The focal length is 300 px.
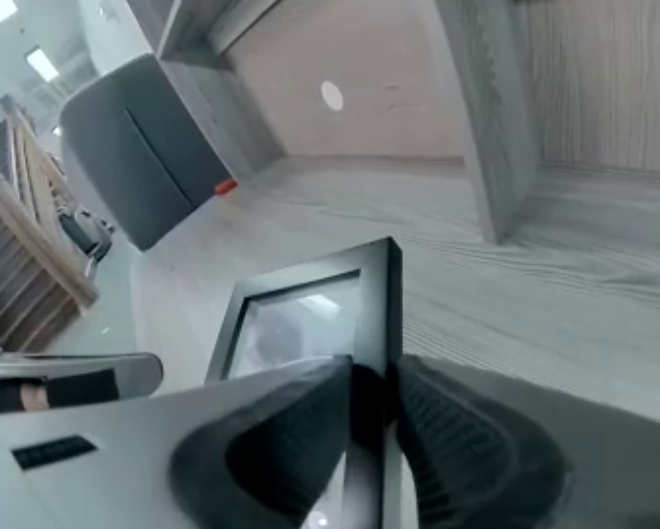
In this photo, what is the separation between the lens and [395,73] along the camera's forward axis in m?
0.304

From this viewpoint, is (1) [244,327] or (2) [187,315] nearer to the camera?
(1) [244,327]

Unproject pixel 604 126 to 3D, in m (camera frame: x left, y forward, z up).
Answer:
(-0.240, 0.175, 0.113)

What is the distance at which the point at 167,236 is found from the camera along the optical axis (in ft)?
2.233

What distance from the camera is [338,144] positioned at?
0.507 m

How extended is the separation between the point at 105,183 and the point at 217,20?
45.6 cm

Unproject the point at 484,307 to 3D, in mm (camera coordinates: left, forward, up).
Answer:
(-106, 191, -33)

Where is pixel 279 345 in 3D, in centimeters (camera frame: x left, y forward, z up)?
(2.6, 15.4, -4.2)

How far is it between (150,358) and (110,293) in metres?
2.491

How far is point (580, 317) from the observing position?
147 mm

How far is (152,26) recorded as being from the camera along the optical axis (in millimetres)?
457

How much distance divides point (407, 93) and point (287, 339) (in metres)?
0.317

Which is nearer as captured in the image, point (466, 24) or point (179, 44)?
point (466, 24)

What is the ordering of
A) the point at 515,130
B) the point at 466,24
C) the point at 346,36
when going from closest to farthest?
the point at 466,24
the point at 515,130
the point at 346,36

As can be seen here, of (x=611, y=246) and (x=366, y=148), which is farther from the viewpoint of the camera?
(x=366, y=148)

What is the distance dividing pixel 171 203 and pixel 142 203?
7.8cm

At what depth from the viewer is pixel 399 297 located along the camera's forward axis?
132 millimetres

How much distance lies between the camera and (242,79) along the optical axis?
57.8 cm

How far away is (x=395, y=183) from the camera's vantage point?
0.362m

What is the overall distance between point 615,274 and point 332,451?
202mm

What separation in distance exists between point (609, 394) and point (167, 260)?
649mm

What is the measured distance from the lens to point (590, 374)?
0.414ft

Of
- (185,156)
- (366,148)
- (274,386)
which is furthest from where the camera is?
(185,156)
